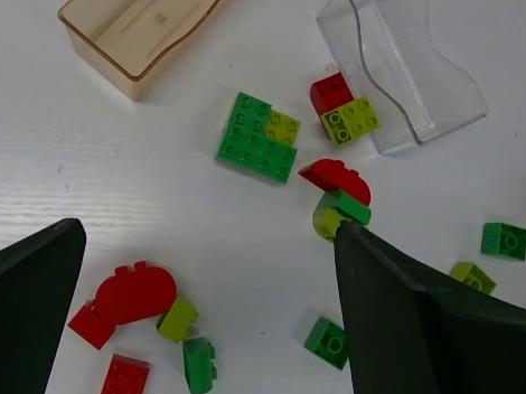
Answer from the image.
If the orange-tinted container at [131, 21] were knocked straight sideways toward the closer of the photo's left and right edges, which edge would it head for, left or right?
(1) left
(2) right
1
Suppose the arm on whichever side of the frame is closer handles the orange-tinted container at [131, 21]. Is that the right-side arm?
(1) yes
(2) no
2
